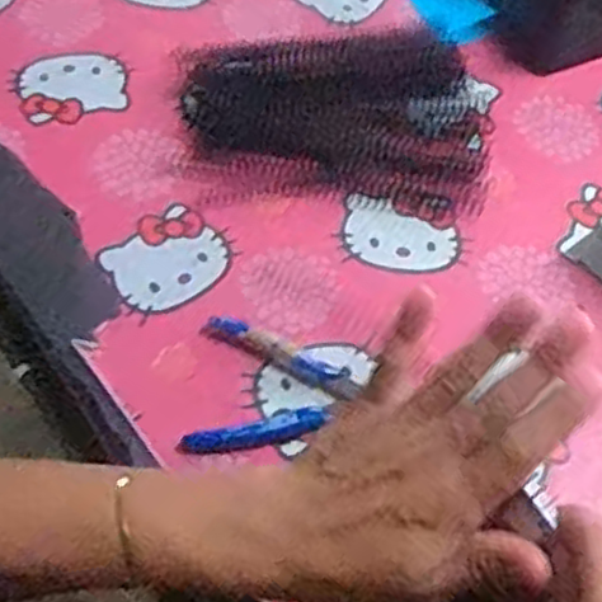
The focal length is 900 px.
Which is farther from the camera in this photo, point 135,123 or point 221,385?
point 135,123

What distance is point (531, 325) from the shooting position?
0.373 m

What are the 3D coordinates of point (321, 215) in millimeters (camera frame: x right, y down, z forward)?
(15, -61, 640)

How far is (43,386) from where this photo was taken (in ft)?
1.905

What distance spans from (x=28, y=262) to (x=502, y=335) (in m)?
0.353

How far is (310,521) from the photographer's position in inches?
15.79

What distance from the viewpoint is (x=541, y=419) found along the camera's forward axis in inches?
14.73

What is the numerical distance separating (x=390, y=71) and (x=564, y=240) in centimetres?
19.7

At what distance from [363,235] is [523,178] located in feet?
0.439

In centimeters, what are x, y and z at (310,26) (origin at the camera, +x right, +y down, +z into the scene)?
(0.8, -22.9, 74.1)

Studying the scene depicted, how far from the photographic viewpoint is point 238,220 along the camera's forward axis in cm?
63.4

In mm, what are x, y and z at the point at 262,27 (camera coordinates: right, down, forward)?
(-32, -225, 732)

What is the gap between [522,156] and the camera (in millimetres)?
671

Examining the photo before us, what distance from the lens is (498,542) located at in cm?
37.4

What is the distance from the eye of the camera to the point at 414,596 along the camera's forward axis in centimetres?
39.0

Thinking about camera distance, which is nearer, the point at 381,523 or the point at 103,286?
the point at 381,523

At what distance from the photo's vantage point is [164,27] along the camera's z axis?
73.3cm

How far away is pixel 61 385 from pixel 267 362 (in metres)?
0.127

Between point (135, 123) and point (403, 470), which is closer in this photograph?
point (403, 470)

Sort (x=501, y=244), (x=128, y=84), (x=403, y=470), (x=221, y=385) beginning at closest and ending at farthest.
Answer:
1. (x=403, y=470)
2. (x=221, y=385)
3. (x=501, y=244)
4. (x=128, y=84)

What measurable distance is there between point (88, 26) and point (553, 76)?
384 millimetres

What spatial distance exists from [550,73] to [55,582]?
0.534 metres

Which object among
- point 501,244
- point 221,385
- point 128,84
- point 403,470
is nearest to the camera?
point 403,470
